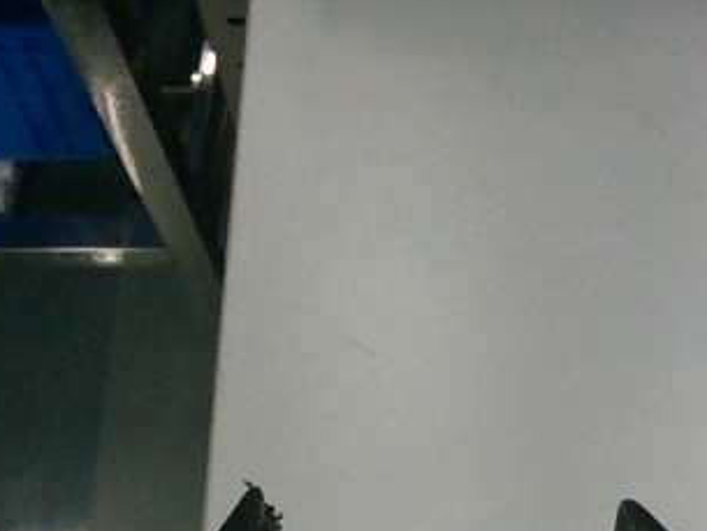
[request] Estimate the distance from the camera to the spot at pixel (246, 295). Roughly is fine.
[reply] About 351 millimetres.
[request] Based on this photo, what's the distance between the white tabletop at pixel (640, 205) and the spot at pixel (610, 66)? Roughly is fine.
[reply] About 66 millimetres.
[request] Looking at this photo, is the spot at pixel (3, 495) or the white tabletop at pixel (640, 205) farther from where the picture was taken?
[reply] The spot at pixel (3, 495).
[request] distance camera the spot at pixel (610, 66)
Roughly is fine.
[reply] About 389 millimetres.
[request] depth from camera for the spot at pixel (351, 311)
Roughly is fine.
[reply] About 346 millimetres.
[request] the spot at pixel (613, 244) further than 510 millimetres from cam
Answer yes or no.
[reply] No.
